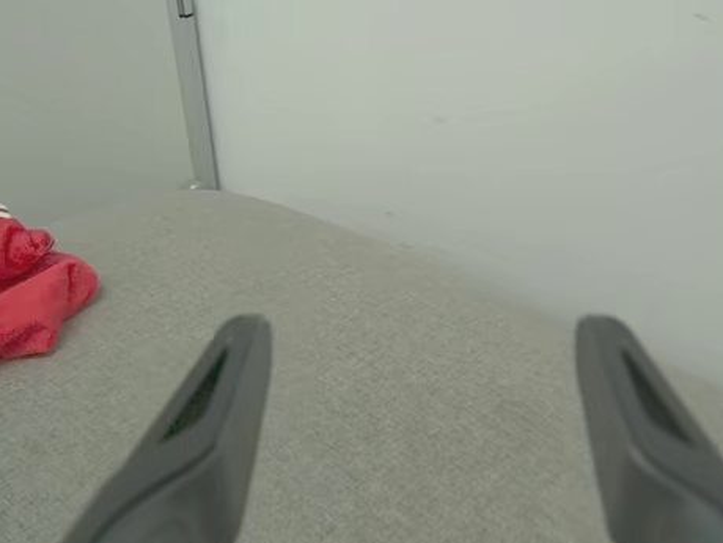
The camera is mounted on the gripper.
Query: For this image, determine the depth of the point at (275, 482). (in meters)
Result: 0.330
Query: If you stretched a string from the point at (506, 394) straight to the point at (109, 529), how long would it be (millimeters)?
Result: 331
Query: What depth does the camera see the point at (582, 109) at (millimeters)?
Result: 574
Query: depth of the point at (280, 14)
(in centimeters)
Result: 77.3
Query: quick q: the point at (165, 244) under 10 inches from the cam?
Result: No.
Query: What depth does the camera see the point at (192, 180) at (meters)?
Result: 0.930
